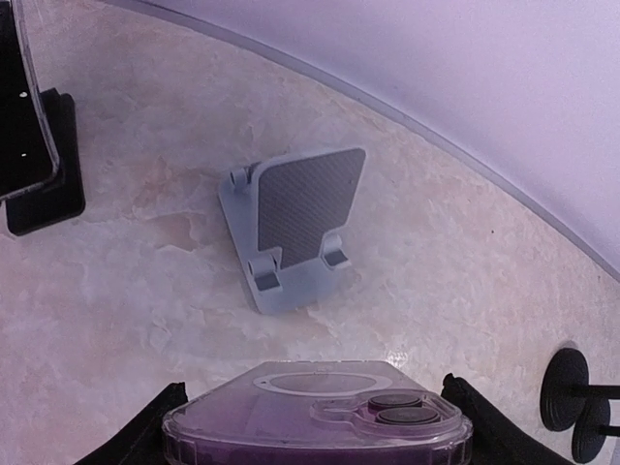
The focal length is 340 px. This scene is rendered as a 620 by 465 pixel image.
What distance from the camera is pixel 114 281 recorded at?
0.219 metres

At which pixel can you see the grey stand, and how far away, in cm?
(295, 228), 19.8 cm

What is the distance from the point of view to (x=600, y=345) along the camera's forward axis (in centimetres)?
38.1

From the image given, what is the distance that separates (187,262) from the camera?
0.787 ft

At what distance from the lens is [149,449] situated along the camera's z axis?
65 millimetres

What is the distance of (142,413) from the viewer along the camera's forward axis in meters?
0.073

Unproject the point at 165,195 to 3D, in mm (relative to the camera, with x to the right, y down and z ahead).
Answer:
(-112, -29, 246)

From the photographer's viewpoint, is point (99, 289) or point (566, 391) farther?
point (566, 391)

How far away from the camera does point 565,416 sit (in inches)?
12.10

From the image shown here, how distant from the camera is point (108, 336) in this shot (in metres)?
0.208

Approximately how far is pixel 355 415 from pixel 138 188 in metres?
0.231

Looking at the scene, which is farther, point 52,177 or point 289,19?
point 289,19

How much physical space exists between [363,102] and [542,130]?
0.201 m

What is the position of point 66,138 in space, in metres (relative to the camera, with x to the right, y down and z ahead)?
(-0.199, -0.077, 0.222)

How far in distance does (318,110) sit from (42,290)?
28.2 cm

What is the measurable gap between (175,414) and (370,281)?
0.741ft

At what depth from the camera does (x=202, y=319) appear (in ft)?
0.765

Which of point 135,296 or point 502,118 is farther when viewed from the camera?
point 502,118
